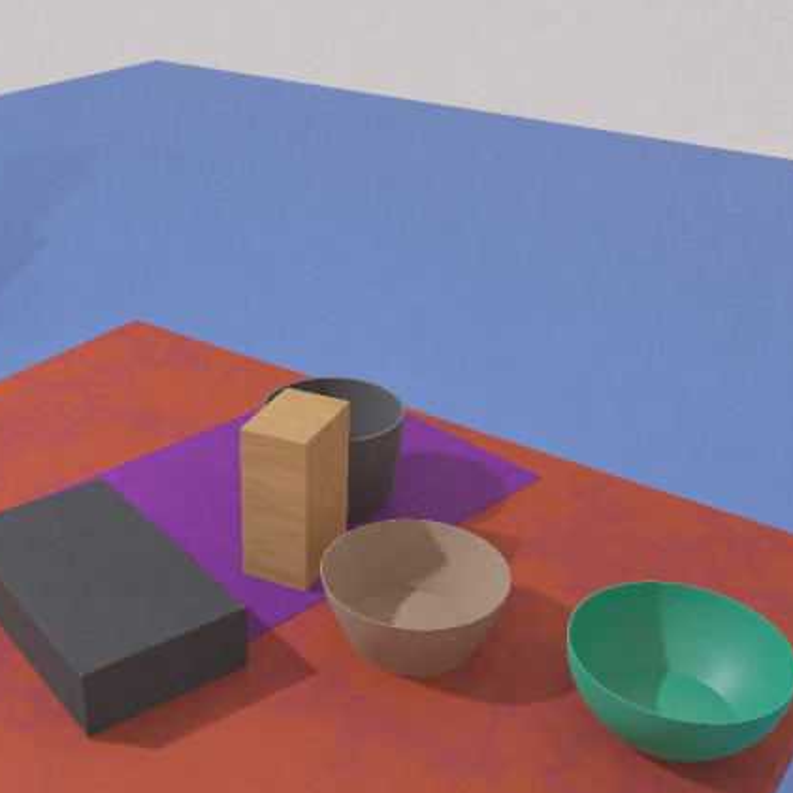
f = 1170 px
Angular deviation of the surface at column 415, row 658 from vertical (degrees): 23
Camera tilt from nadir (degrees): 63
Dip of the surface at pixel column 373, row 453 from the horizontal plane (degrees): 88
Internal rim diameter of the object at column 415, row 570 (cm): 14.6
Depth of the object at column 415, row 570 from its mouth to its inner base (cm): 5.7
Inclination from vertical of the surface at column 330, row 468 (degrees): 0
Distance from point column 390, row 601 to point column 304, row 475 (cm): 13.3
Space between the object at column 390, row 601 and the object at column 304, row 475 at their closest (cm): 2.8
